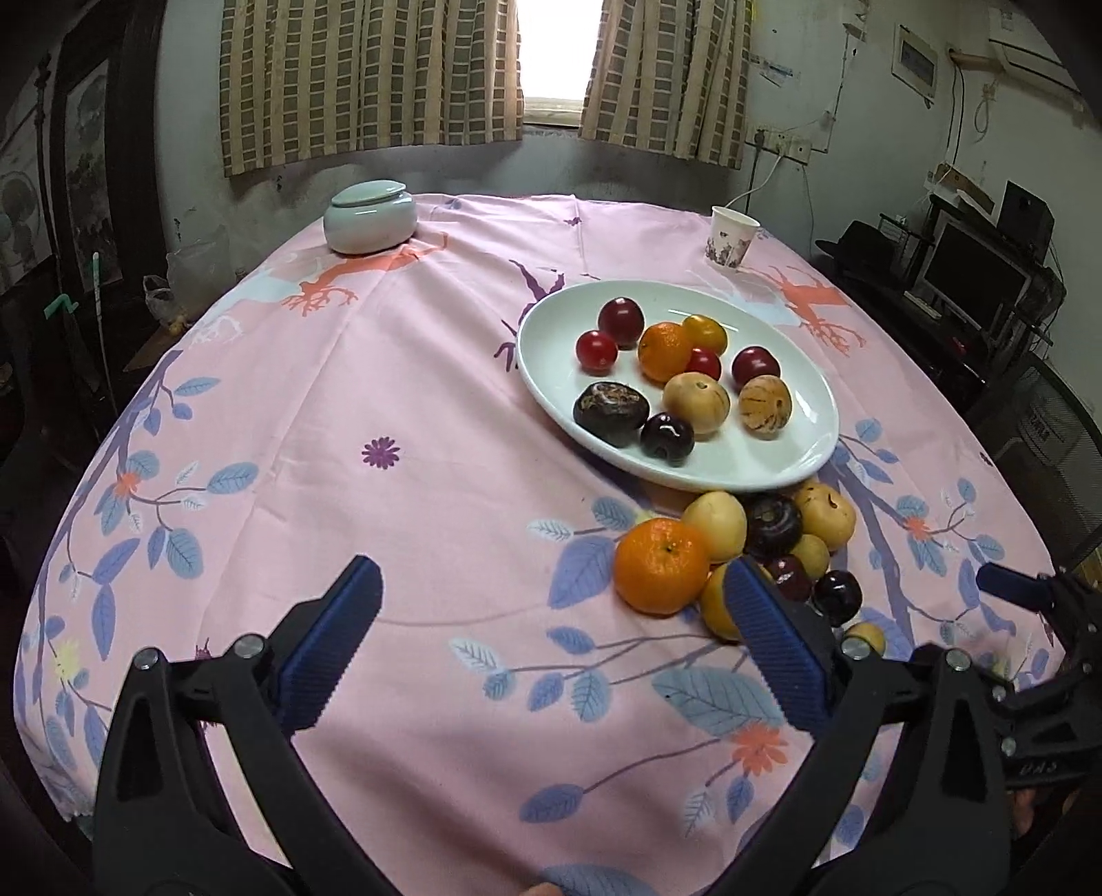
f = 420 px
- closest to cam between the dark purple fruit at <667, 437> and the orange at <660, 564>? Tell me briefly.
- The orange is closer to the camera.
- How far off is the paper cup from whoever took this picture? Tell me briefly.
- Depth: 49.0 centimetres.
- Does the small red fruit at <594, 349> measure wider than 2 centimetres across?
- Yes.
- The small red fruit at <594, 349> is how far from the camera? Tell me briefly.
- Maybe 30.6 centimetres.
